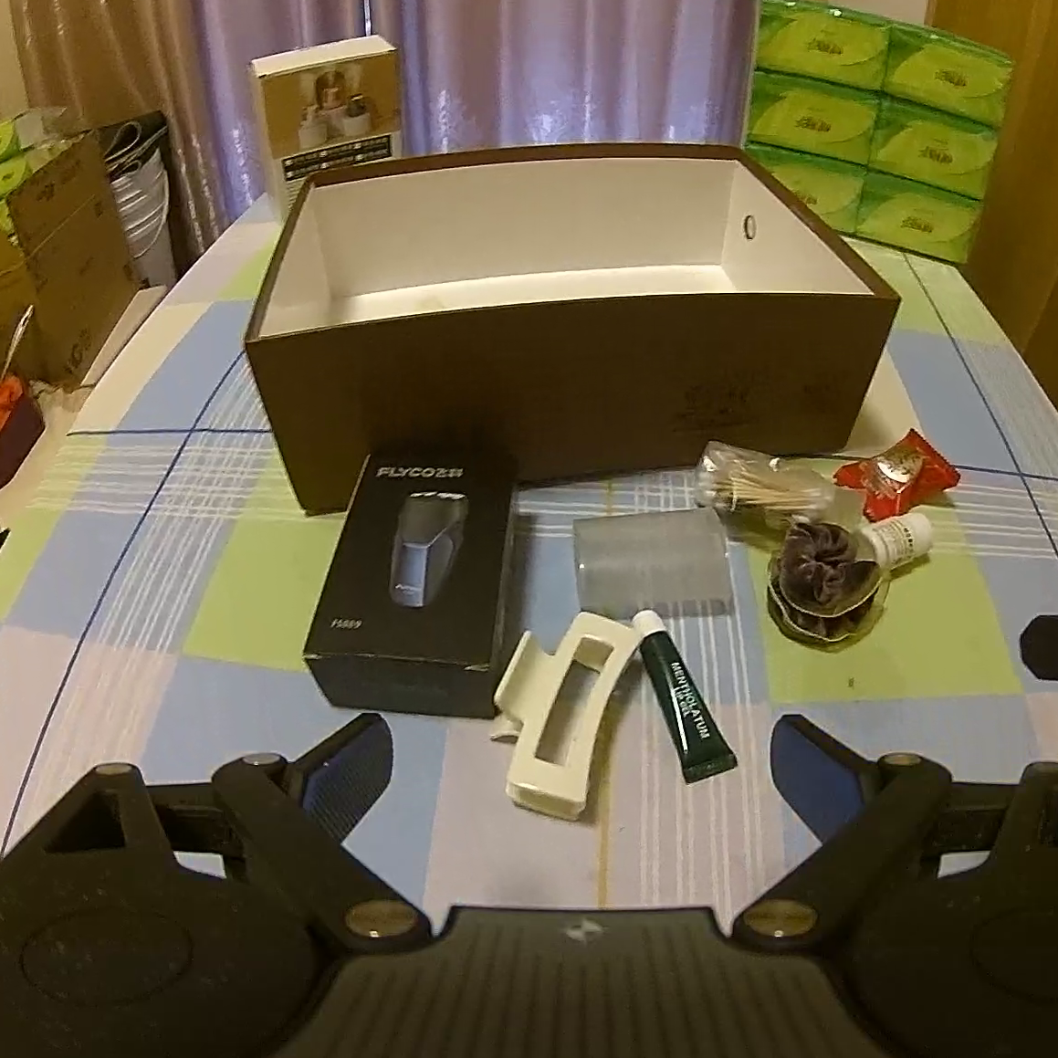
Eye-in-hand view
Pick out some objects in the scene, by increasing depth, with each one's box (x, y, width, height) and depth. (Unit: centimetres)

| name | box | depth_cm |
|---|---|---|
| black shaver box | [304, 448, 211, 270] | 27.4 |
| dark green ointment tube | [632, 610, 105, 173] | 27.9 |
| brown open box | [246, 144, 652, 369] | 29.9 |
| dark brown scrunchie | [779, 523, 85, 86] | 32.0 |
| clear plastic container | [573, 508, 160, 109] | 33.1 |
| small white bottle | [858, 511, 76, 60] | 33.7 |
| red candy wrapper | [833, 429, 127, 92] | 37.4 |
| green tissue pack | [883, 24, 130, 102] | 46.4 |
| brown cardboard box | [250, 36, 153, 179] | 49.9 |
| green tissue pack | [869, 99, 130, 101] | 53.3 |
| green tissue pack | [747, 71, 132, 94] | 55.2 |
| green tissue pack | [855, 172, 127, 91] | 59.4 |
| green tissue pack | [746, 144, 120, 89] | 60.1 |

